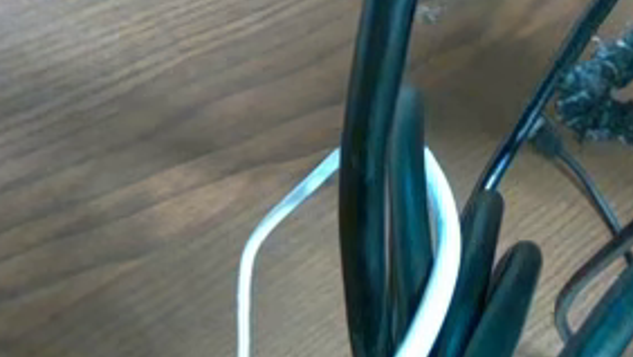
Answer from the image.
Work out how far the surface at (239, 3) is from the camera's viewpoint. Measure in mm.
It's 408 mm away.

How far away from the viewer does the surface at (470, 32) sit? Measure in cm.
Its depth is about 43.2 cm.

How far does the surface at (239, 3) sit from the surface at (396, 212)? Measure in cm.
Roughly 33.6 cm.

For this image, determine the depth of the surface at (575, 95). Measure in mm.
The camera is 196 mm from the surface at (575, 95).

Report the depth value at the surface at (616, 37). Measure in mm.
457 mm.

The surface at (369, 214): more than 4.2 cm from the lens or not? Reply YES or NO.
YES

